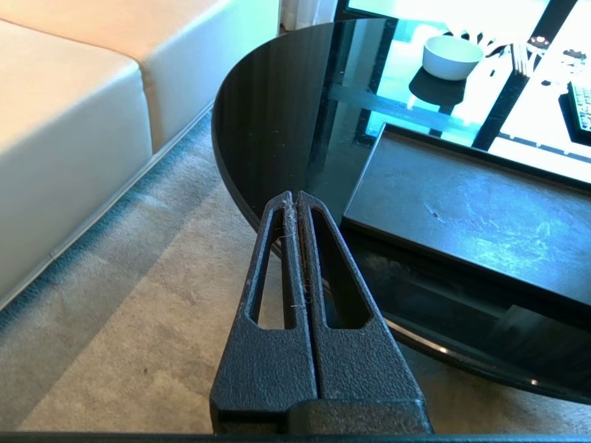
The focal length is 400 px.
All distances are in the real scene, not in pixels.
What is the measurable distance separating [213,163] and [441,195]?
0.829 m

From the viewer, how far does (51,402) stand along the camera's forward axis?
71.8cm

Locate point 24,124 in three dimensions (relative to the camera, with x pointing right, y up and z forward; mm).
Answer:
(-449, 162, 628)

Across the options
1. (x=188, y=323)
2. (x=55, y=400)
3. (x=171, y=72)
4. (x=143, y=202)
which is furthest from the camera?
(x=143, y=202)

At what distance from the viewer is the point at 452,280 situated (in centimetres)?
48.1

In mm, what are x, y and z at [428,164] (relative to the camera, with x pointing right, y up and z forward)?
(199, 86, 630)

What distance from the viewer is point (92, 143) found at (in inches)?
31.04

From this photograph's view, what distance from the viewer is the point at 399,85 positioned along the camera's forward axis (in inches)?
32.07

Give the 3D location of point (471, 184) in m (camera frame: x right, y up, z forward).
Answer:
(0.254, 0.053, 0.608)

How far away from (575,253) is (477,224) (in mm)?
118

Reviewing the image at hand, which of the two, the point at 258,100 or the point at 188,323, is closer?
the point at 258,100

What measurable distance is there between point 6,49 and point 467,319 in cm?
98.7

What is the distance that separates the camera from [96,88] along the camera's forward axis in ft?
2.490

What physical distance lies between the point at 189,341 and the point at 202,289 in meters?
0.137

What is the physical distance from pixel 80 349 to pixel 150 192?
49.8 centimetres

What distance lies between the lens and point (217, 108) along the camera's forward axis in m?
0.675

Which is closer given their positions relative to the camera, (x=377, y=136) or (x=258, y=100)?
(x=377, y=136)

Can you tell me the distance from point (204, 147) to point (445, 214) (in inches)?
36.48

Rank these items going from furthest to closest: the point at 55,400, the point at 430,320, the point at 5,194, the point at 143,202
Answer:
the point at 143,202, the point at 55,400, the point at 5,194, the point at 430,320

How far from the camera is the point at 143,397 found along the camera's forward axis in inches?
29.46

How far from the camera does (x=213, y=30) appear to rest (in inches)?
43.20

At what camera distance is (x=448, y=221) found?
547 mm

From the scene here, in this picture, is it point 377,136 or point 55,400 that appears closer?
point 377,136
